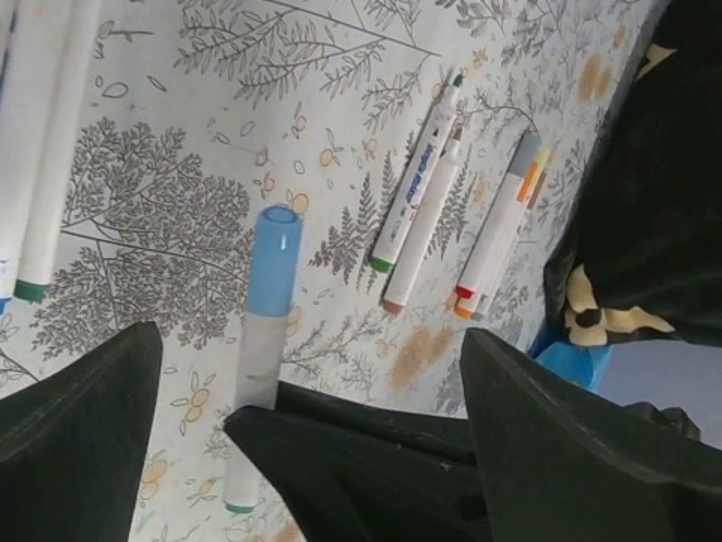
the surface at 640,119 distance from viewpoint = 584 mm
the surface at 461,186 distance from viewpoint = 409 mm
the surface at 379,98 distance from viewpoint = 302 mm
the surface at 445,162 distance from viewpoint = 363 mm
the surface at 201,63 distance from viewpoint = 213 mm
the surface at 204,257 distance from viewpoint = 250 mm
